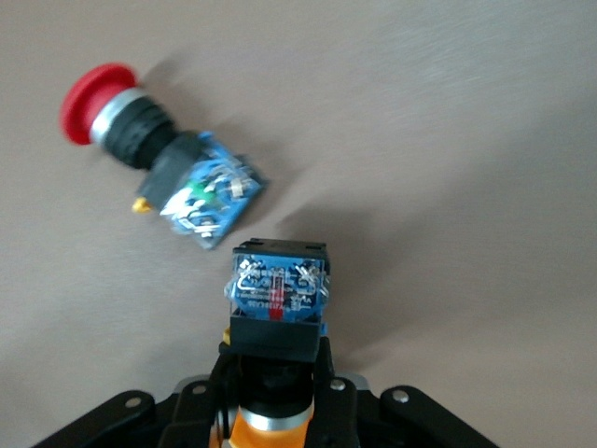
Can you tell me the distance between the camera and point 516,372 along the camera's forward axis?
169 millimetres

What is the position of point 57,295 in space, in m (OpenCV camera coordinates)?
(-0.131, 0.038, 0.193)

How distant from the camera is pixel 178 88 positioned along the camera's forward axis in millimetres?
163

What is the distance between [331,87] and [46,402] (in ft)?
0.773

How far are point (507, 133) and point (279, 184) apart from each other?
0.099 meters

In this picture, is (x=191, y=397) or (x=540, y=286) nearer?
(x=191, y=397)

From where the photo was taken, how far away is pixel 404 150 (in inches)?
6.14

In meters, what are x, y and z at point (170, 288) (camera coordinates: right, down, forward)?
(-0.066, 0.032, 0.183)

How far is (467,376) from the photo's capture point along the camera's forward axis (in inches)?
6.77

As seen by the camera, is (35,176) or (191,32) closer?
(191,32)

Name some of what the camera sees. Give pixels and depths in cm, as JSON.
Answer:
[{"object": "red-capped switch", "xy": [150, 159], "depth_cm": 14.1}, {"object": "yellow-capped button", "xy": [279, 313], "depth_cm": 12.3}]

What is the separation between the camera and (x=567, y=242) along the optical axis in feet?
0.506

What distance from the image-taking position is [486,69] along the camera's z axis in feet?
0.478

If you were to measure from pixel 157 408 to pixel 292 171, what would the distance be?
0.346ft

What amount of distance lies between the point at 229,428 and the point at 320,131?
4.82 inches

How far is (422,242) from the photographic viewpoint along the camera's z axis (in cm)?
16.3

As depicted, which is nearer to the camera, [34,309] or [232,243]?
[232,243]

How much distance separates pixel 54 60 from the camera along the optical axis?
168 millimetres
